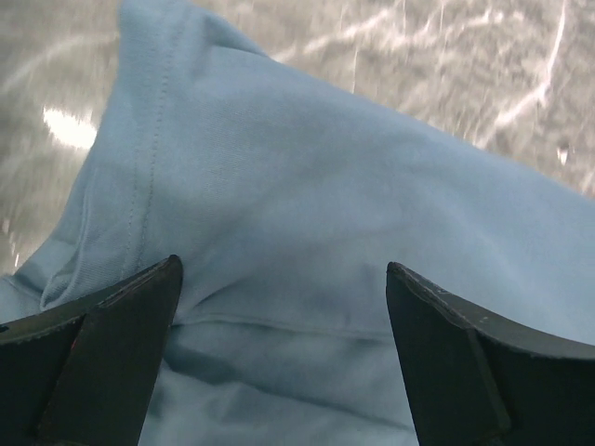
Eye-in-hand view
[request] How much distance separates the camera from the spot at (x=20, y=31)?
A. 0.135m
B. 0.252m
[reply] A
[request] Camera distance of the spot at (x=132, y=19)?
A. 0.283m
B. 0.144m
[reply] B
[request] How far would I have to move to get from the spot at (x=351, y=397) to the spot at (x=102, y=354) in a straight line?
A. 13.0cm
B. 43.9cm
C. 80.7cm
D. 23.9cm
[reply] A
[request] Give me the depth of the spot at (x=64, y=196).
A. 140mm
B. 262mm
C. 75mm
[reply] A
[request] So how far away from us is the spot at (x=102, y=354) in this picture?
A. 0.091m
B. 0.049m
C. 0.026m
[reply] A
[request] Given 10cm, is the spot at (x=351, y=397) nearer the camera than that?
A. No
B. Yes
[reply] A
